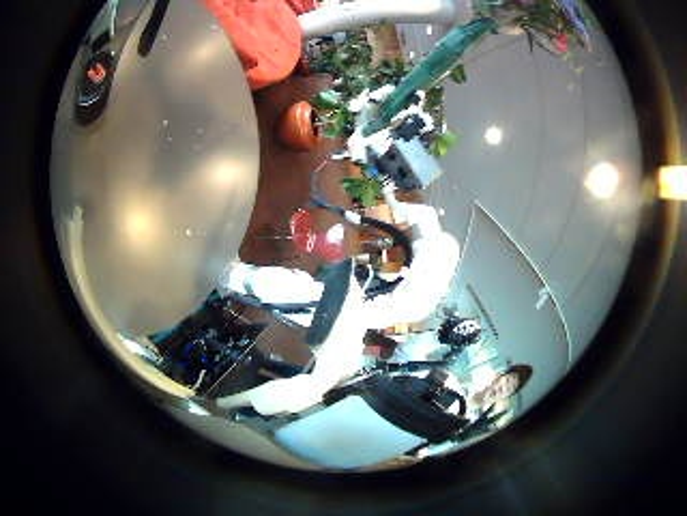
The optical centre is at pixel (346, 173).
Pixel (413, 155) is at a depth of 0.193m.
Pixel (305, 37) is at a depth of 2.299m.
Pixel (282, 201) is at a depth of 1.972m.
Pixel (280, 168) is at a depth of 2.007m.
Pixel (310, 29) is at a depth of 2.123m.
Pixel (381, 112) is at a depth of 0.238m.
